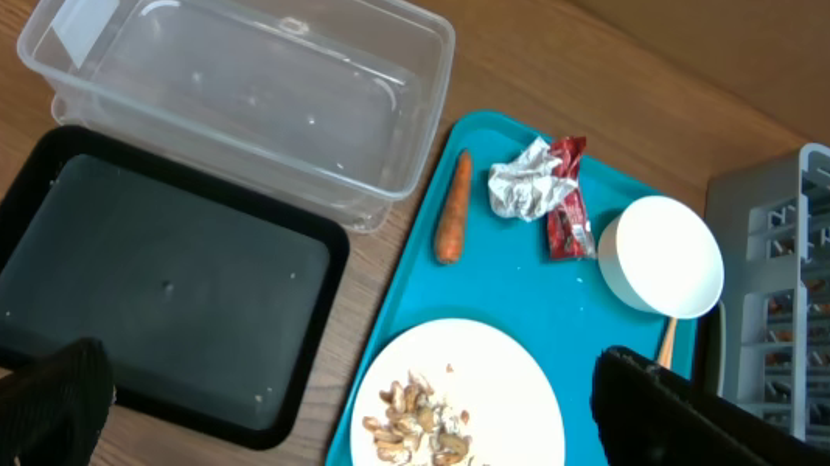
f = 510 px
Should the robot shift its gripper right or left to make more space between the gripper and the teal tray near x=544, y=300? left
In the image, to move the teal tray near x=544, y=300 to the carrot near x=451, y=230, is the direction down or up? up
Based on this photo, does the plate near x=493, y=381 appear left of the end effector? no
where is the plate near x=493, y=381 relative to the carrot near x=451, y=230 in camera left/right, up/down, forward/back terms? [centimetres] No need to be exact. 3 centimetres right; 13 centimetres down; 2 centimetres back
